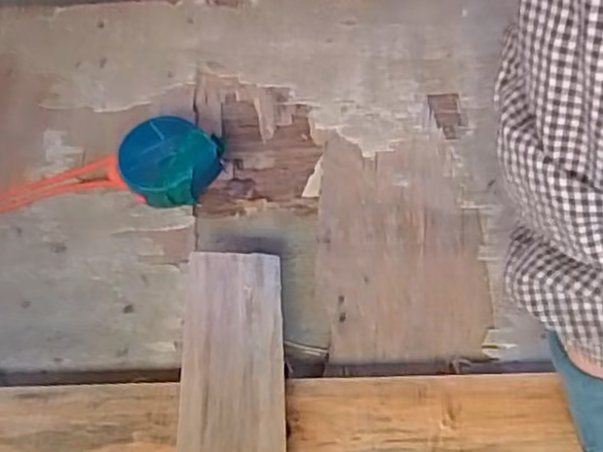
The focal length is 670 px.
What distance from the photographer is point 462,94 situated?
0.510m

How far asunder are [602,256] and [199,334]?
0.772 ft

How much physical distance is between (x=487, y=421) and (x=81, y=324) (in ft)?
0.893

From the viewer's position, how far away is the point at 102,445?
413 millimetres

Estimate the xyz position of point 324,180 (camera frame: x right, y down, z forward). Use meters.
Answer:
(0.017, -0.033, 0.489)

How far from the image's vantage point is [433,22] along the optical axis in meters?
0.537

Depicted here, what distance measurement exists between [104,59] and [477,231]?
0.329m

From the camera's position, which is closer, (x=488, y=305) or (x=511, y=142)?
(x=511, y=142)

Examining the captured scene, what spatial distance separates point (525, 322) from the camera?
1.424 ft

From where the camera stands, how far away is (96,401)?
427 mm

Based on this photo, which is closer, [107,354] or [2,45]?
[107,354]

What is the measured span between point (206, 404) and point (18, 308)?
0.168m

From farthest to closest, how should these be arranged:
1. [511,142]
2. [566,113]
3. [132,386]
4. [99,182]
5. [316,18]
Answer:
[316,18]
[99,182]
[132,386]
[511,142]
[566,113]

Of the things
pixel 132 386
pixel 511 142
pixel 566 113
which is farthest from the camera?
pixel 132 386

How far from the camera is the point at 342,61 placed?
53.0cm

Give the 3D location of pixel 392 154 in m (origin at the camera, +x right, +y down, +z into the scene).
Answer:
(0.067, -0.053, 0.492)

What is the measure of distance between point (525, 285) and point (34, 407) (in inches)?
11.98

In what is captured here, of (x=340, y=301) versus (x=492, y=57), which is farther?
(x=492, y=57)

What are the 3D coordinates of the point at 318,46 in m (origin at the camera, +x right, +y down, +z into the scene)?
(0.014, -0.145, 0.539)

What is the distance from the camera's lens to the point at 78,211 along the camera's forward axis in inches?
19.69

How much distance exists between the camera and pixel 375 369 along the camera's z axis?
0.432 meters

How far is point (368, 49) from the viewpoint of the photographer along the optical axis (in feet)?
1.747

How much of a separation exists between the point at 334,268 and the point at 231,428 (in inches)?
5.08
